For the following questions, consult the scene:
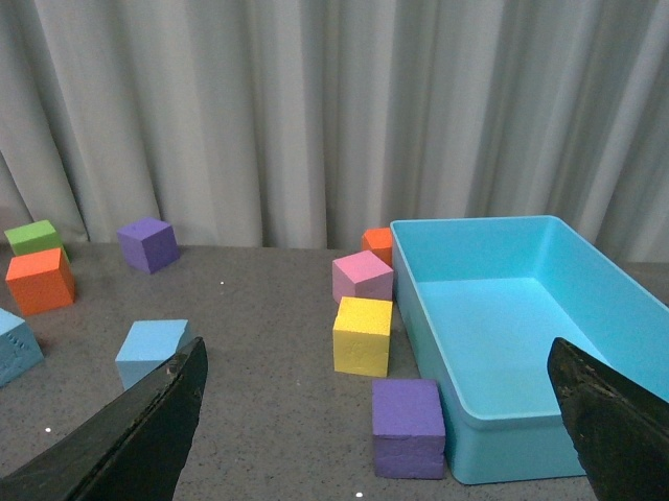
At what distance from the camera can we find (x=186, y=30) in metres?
0.538

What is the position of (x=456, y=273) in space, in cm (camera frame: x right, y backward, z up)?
(17.8, -61.3, -2.7)

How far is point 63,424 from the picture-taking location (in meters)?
0.409

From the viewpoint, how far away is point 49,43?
21.35 inches

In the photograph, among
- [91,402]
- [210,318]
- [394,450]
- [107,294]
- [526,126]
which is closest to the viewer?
[394,450]

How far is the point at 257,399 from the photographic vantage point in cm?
43.3

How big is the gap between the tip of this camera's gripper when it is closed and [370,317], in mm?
351

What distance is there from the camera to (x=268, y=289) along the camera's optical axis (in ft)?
1.978

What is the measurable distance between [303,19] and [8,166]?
1.691ft

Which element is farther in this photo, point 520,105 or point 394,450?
point 520,105

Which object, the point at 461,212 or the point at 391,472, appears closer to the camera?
the point at 391,472

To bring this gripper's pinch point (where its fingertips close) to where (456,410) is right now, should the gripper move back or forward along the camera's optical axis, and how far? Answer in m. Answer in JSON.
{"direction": "forward", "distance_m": 0.223}

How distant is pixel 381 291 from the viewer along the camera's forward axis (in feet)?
1.759

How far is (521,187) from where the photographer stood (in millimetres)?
677

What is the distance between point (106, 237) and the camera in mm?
727

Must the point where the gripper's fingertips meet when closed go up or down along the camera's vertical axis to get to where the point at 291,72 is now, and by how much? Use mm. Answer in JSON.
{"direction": "up", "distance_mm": 276}

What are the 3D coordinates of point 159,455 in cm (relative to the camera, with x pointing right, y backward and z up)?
(-3.4, -7.9, -3.8)

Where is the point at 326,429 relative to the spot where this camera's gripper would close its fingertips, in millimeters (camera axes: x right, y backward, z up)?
(-16, -301, -146)

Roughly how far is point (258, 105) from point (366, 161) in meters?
0.186

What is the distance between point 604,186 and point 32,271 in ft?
2.690

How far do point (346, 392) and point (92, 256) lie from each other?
50.5 centimetres

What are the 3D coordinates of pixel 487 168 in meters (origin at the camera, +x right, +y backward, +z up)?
(0.248, -0.674, 0.142)

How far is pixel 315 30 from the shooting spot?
0.556 meters

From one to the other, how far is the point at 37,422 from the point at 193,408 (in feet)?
1.432

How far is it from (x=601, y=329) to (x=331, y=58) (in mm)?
502

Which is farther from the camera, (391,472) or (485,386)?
(485,386)

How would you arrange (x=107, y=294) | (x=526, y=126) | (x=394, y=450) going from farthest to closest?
(x=526, y=126) > (x=107, y=294) > (x=394, y=450)
